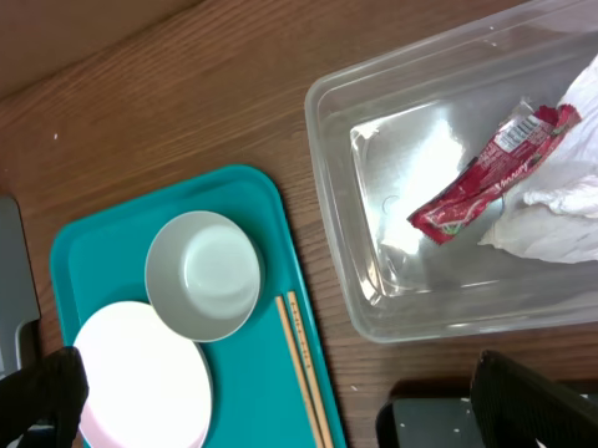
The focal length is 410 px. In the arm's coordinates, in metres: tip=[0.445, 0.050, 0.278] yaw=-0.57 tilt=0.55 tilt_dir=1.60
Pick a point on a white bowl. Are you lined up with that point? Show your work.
White bowl: pixel (201, 266)
Spot straight below the gripper: (381, 266)
Error right in the picture ≈ -0.180 m
Error up in the picture ≈ -0.006 m
Picture right, in the arm's axes = (cos(yaw), sin(yaw)) = (cos(-0.57), sin(-0.57)) = (0.842, -0.540)
Picture up, in the arm's axes = (-sin(yaw), cos(yaw)) = (0.540, 0.842)
Move = error right × picture right + error up × picture up = -0.180 × (0.842, -0.540) + (-0.006) × (0.540, 0.842) = (-0.155, 0.092) m
New position = tip + move = (0.445, 0.050) + (-0.155, 0.092) = (0.290, 0.142) m
Length of the move = √((-0.155)² + 0.092²) = 0.180 m
Lined up (within 0.02 m)? 0.180 ≥ 0.02, so no
